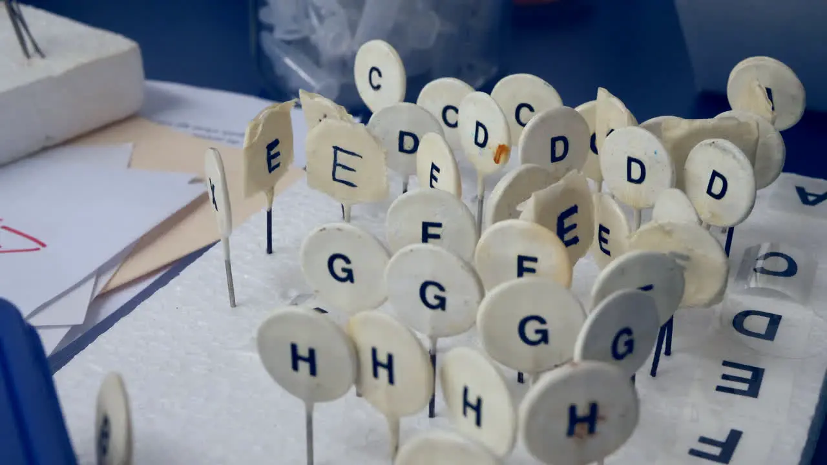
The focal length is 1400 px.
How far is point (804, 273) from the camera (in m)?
0.327
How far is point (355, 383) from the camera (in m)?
0.267
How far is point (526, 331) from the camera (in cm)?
26.6
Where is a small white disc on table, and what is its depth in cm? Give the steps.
Pixel: (529, 323)
Edge pixels: (476, 324), (582, 323)
Span in the image = √((582 − 476)² + (324 − 323)²) = 106 px
True span ≈ 2.0 cm
Distance from the camera = focal length × true span ÷ span in the image = 1400 × 2.0 ÷ 106 = 26.4 cm
